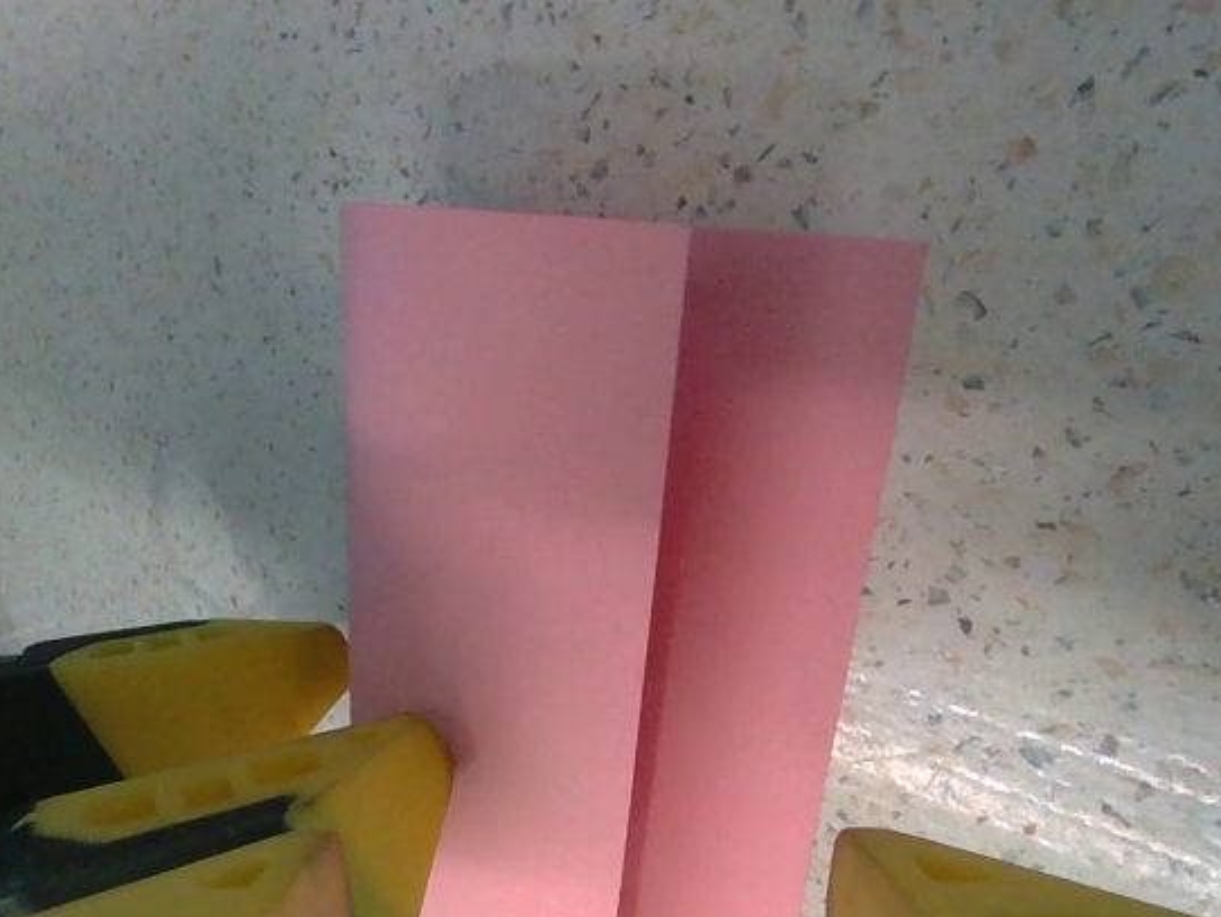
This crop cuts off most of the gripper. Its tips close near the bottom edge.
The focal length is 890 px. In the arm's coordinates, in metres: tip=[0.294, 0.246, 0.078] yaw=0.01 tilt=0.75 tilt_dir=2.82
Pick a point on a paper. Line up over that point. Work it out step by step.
Paper: at (526, 564)
Spot straight below the gripper: (864, 683)
Gap right in the picture ≈ -0.044 m
Gap up in the picture ≈ 0.020 m
Picture right, in the arm's axes = (cos(yaw), sin(yaw)) = (cos(0.01), sin(0.01)) = (1.000, 0.010)
Picture up, in the arm's axes = (-sin(yaw), cos(yaw)) = (-0.010, 1.000)
Move = gap right × picture right + gap up × picture up = -0.044 × (1.000, 0.010) + 0.020 × (-0.010, 1.000) = (-0.044, 0.020) m
New position = tip + move = (0.294, 0.246) + (-0.044, 0.020) = (0.250, 0.266) m
Distance to move = √((-0.044)² + 0.020²) = 0.048 m
Lined up before moving (within 0.02 m)? 0.048 ≥ 0.02, so no
